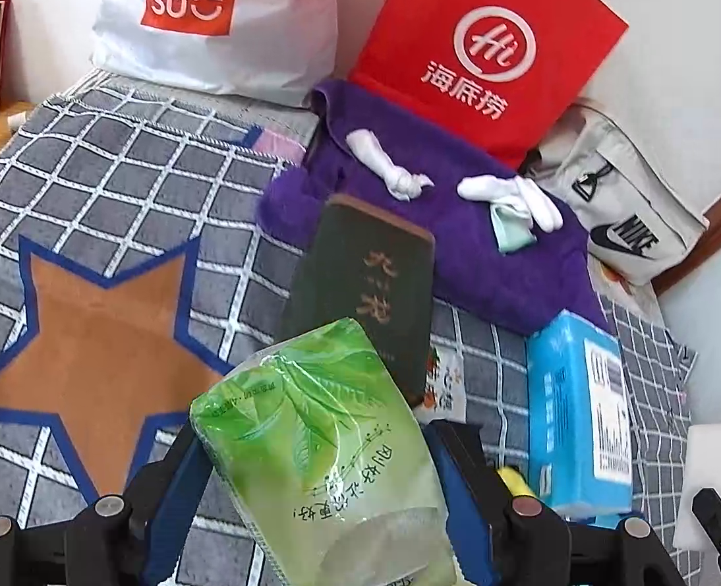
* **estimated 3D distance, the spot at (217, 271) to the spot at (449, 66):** 31.4 cm
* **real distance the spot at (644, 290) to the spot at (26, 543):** 79.1 cm
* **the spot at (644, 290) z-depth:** 59.0 cm
